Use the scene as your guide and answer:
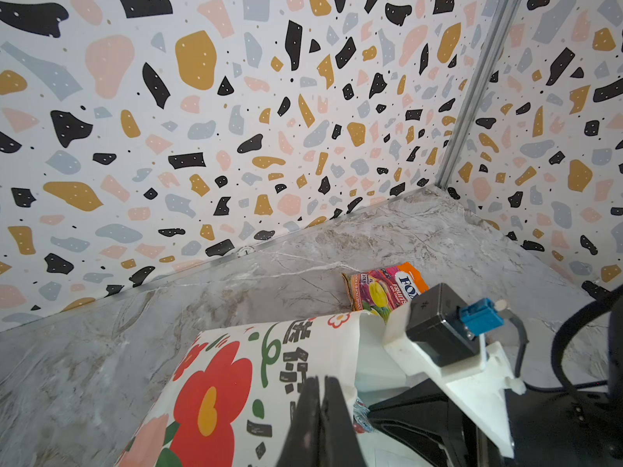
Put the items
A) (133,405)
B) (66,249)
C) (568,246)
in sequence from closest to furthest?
(133,405) < (66,249) < (568,246)

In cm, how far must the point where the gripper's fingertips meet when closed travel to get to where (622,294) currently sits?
14.3

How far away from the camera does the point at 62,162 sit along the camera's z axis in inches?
14.84

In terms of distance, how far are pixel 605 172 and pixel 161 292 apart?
0.89 m

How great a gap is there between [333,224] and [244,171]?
0.800ft

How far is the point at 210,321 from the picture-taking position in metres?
0.46

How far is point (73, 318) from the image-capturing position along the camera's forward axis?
0.47m

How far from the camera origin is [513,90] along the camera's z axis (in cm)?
58.9

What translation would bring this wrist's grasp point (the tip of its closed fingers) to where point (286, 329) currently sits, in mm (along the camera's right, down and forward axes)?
(-24, 15, 111)

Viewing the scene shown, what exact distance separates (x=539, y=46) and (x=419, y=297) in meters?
0.68

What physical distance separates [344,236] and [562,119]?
1.667ft

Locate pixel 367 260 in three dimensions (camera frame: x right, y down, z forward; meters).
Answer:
(0.123, 0.057, 0.559)

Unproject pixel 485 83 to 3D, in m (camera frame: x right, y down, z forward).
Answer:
(0.424, -0.340, 0.629)

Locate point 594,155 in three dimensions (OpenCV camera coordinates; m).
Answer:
(0.561, -0.145, 0.493)

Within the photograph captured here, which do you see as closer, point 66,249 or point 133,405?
point 133,405

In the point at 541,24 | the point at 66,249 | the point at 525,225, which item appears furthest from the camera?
the point at 525,225

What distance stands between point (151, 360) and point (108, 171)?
0.906 feet

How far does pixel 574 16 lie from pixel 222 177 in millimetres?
711

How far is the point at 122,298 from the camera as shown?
0.50 m

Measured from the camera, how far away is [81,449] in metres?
0.33

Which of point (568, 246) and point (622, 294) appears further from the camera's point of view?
point (568, 246)

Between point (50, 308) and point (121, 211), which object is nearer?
point (121, 211)

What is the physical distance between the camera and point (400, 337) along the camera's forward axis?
141 millimetres

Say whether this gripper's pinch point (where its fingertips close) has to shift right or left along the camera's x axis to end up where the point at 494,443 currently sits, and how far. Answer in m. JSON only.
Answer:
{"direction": "right", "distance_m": 0.103}

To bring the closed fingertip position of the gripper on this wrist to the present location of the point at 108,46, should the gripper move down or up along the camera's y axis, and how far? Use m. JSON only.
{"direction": "up", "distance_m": 0.264}

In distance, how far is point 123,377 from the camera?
0.39 m

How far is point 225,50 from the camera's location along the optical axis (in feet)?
1.29
